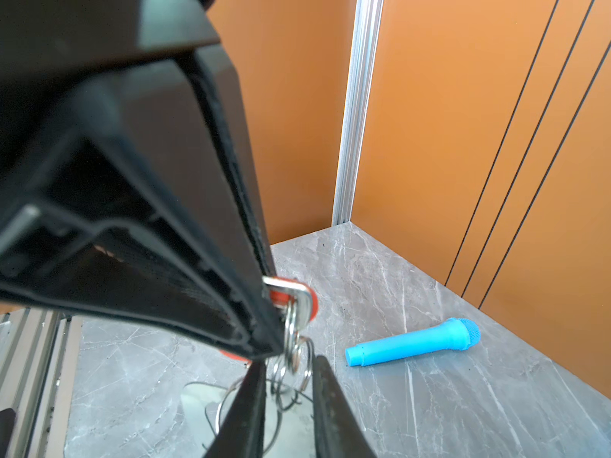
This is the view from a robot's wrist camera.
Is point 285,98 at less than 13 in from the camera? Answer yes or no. no
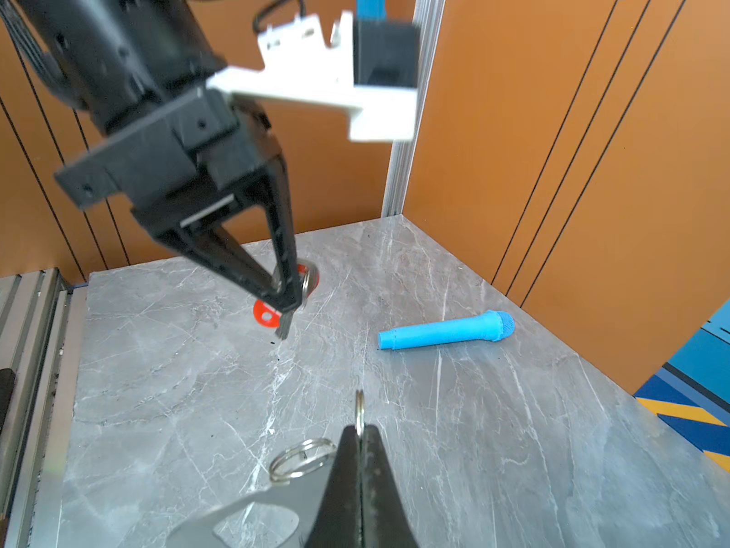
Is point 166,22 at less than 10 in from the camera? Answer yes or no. yes
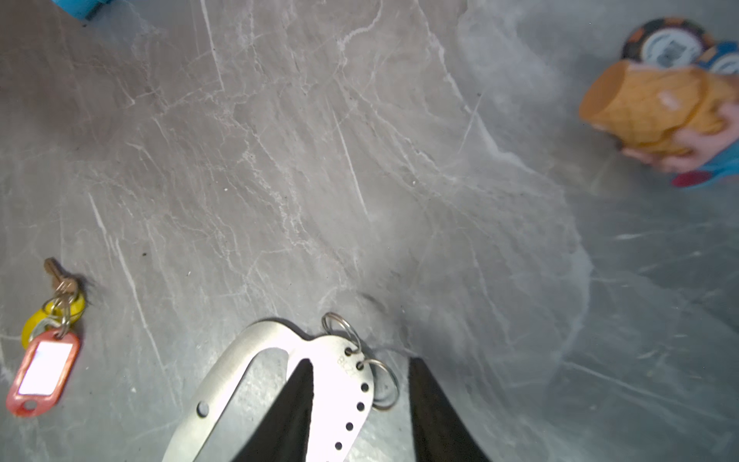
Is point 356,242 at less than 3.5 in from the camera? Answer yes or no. no
